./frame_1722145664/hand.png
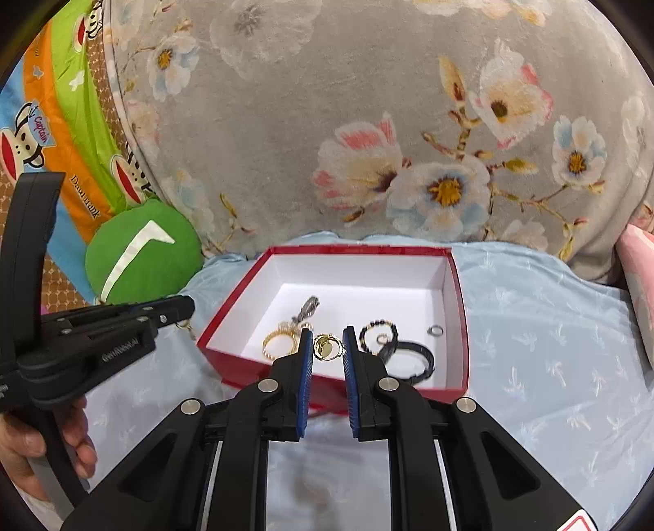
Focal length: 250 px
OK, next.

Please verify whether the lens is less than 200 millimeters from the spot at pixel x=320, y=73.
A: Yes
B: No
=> B
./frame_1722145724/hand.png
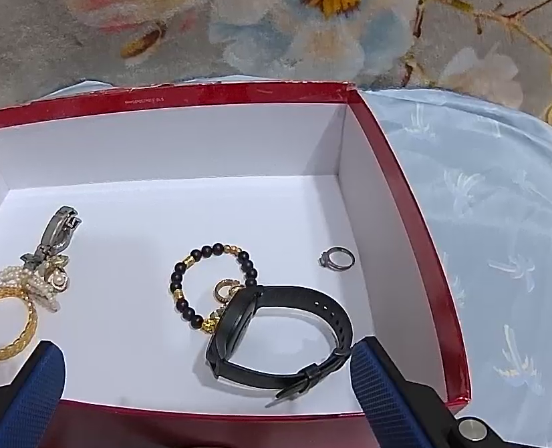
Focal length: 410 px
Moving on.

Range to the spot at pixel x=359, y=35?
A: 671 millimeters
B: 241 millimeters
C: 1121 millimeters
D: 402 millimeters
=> D
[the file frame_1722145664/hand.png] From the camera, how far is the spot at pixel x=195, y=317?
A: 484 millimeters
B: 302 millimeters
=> A
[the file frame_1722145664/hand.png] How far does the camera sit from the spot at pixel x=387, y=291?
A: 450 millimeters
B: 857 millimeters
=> A
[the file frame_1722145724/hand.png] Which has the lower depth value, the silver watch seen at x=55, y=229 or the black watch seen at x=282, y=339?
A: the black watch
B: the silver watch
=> A
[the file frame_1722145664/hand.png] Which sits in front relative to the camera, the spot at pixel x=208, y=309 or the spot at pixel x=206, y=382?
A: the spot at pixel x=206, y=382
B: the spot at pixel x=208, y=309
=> A
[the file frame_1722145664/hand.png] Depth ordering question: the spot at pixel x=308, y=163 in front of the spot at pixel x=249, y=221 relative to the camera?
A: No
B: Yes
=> B
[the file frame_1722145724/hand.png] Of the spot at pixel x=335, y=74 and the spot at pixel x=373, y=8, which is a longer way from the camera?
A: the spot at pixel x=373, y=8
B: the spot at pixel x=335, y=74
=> B
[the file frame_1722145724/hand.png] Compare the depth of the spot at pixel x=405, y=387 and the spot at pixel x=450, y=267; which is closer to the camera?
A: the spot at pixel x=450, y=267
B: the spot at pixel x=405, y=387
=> B
